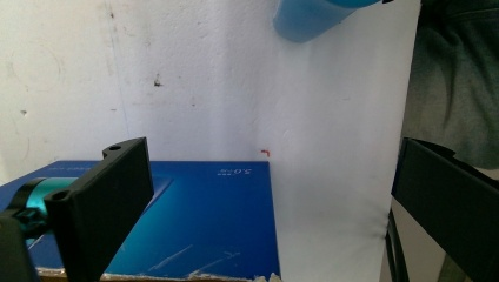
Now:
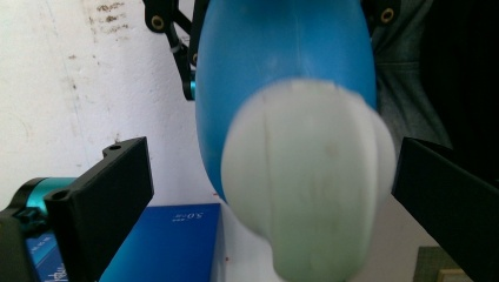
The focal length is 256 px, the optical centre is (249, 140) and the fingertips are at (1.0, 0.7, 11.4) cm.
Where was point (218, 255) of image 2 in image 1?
[272, 214]
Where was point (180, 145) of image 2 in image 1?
[228, 90]
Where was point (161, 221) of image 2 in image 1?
[202, 176]
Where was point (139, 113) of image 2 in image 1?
[183, 50]
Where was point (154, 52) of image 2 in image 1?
out of view
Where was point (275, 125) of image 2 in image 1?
out of view
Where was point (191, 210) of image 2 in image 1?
[237, 166]
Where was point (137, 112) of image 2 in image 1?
[181, 49]
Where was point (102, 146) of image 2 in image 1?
[140, 88]
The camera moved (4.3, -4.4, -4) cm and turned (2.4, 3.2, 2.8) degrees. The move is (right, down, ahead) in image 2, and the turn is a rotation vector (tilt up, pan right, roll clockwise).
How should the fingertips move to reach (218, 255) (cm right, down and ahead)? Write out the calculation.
Match in image 1: (272, 214)
Lens distortion: small
With the camera's turn undone = (272, 214) rotated by (-2.4, -3.2, -2.8) degrees = (262, 225)
Disparity in x = 262 - 218 = 44 px
Pixels from centre = 262 - 249 = 13 px
Depth = (focal length * move right - pixels from centre * move ahead) / disparity = (256 * 4.3 - 13 * (-4)) / 44 = (1100.8 - (-52)) / 44 = 1152.8 / 44 = 26.2 cm
Right of the camera = (x - centre x) * depth / focal length = (218 - 249) * 26.2 / 256 = -3.2 cm
Down from the camera = (y - centre y) * depth / focal length = (255 - 140) * 26.2 / 256 = 11.8 cm
Offset = (right, down, depth) - fingertips = (-3.2, 11.8, 26.2) - (1.0, 0.7, 11.4) = (-4.2, 11.1, 14.8) cm
Would closing now pinch that exact spot? no
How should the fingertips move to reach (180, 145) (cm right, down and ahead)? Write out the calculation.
Match in image 1: (228, 90)
Lens distortion: small
With the camera's turn undone = (228, 90) rotated by (-2.4, -3.2, -2.8) degrees = (212, 102)
Disparity in y = 102 - 145 = -43 px
Pixels from centre = 102 - 140 = -38 px
Depth = (focal length * move down - pixels from centre * move ahead) / disparity = (256 * (-4.4) - (-38) * (-4)) / (-43) = (-1126.4 - 152) / (-43) = -1278.4 / (-43) = 29.7 cm
Right of the camera = (x - centre x) * depth / focal length = (180 - 249) * 29.7 / 256 = -8.0 cm
Down from the camera = (y - centre y) * depth / focal length = (145 - 140) * 29.7 / 256 = 0.6 cm
Offset = (right, down, depth) - fingertips = (-8.0, 0.6, 29.7) - (1.0, 0.7, 11.4) = (-9.0, -0.1, 18.3) cm
Would closing now pinch that exact spot? no
